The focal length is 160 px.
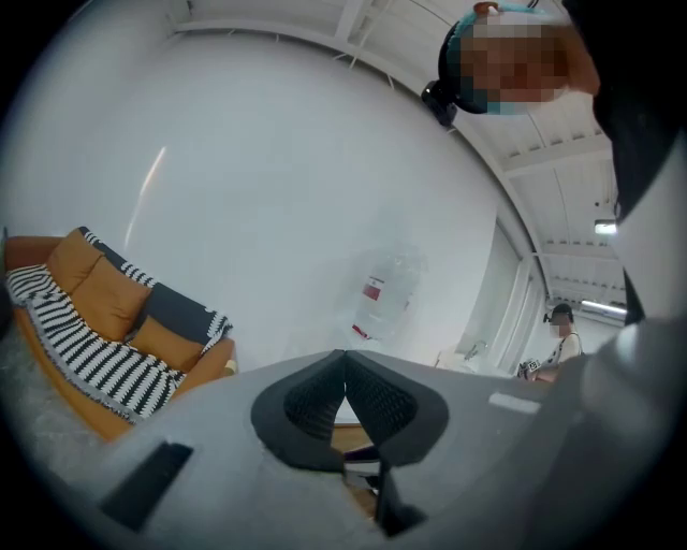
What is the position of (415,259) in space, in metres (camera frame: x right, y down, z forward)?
(0.379, -0.068, 0.807)

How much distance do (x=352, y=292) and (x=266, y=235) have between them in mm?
579

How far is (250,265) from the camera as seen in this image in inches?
31.13

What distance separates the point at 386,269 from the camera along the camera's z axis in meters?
0.783

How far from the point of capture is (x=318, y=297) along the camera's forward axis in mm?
906

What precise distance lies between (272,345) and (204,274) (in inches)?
21.69

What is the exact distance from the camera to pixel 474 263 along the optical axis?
4.245ft

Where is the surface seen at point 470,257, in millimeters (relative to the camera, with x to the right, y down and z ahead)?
(1162, -137, 1263)

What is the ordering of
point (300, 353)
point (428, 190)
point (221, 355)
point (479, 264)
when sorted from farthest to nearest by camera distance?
point (479, 264), point (428, 190), point (300, 353), point (221, 355)

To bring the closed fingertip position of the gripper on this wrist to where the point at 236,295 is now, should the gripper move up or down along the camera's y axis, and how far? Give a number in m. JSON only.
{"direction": "down", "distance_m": 0.075}

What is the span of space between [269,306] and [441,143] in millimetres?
1841

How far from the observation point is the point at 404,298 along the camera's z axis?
2.504ft

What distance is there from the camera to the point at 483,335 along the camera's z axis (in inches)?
62.21

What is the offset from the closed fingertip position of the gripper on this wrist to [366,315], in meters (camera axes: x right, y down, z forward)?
(0.105, 0.159, 0.670)

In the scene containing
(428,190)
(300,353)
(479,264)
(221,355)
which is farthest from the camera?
(479,264)

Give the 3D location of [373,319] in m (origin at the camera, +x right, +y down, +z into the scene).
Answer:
(0.142, 0.229, 0.760)

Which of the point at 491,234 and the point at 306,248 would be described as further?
the point at 491,234

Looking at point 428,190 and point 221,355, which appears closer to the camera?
point 221,355

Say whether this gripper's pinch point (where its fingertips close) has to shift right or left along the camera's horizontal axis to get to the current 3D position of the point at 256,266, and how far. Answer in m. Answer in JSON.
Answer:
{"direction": "left", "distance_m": 0.470}

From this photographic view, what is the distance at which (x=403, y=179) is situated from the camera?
0.985m

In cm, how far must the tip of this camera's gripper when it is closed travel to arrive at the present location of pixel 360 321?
73.2

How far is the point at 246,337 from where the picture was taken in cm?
81.6

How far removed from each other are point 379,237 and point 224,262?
0.893m

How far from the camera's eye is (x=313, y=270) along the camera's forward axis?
2.903ft

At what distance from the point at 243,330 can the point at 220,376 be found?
294mm

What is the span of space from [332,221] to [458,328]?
1.489 m

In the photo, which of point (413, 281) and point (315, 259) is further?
point (315, 259)
